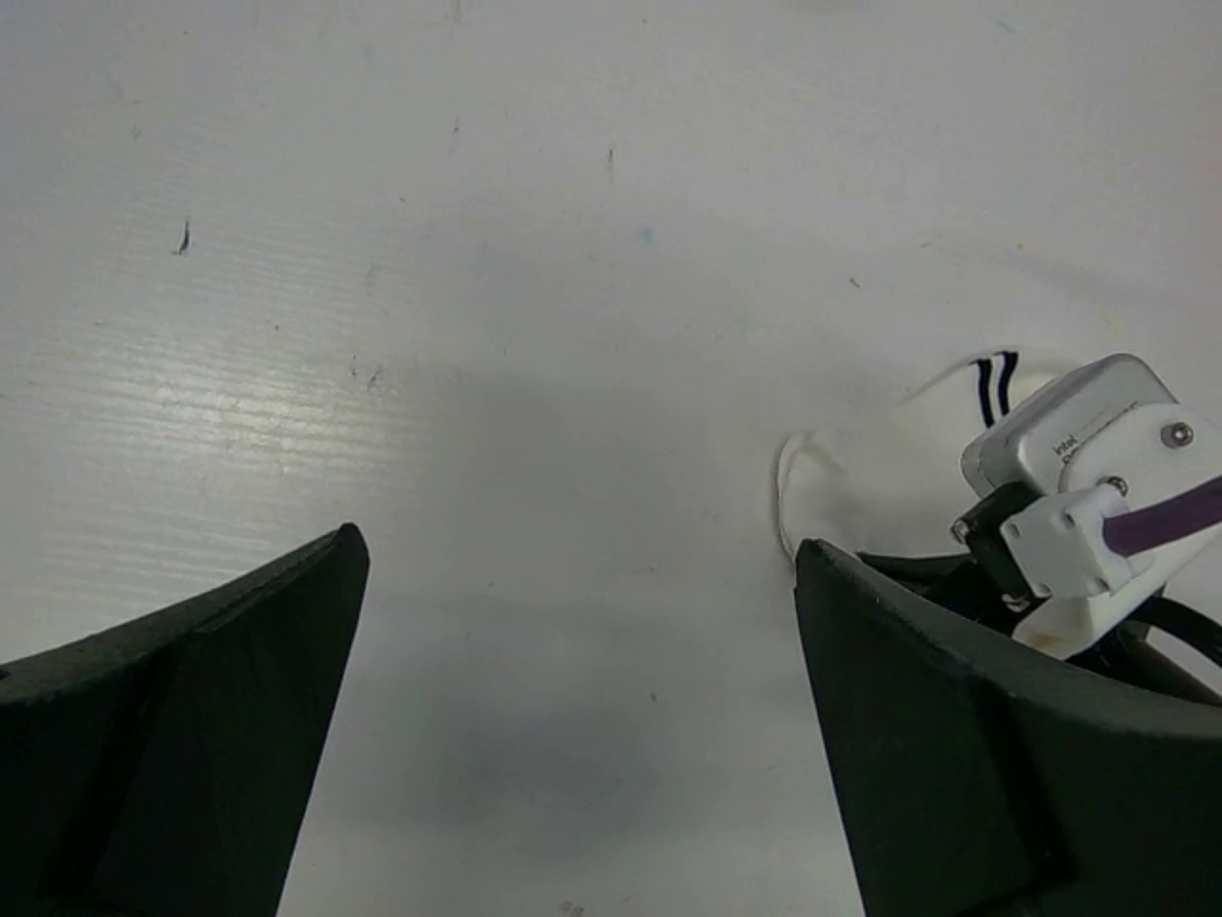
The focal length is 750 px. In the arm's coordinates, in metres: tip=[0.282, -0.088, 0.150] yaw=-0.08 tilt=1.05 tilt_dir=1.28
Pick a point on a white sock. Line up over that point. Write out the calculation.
White sock: at (875, 486)
Spot straight below the gripper: (467, 557)
Error right in the picture: about 0.184 m
Error up in the picture: about 0.035 m
Picture right, in the arm's axes = (cos(yaw), sin(yaw)) = (cos(-0.08), sin(-0.08)) = (0.997, -0.080)
Picture up, in the arm's axes = (-sin(yaw), cos(yaw)) = (0.080, 0.997)
Move = error right * picture right + error up * picture up = 0.184 * (0.997, -0.080) + 0.035 * (0.080, 0.997) = (0.186, 0.020) m
New position = tip + move = (0.282, -0.088) + (0.186, 0.020) = (0.468, -0.068) m
Length of the move = sqrt(0.186^2 + 0.020^2) = 0.187 m
Lined up already (within 0.02 m)? 0.187 >= 0.02, so no
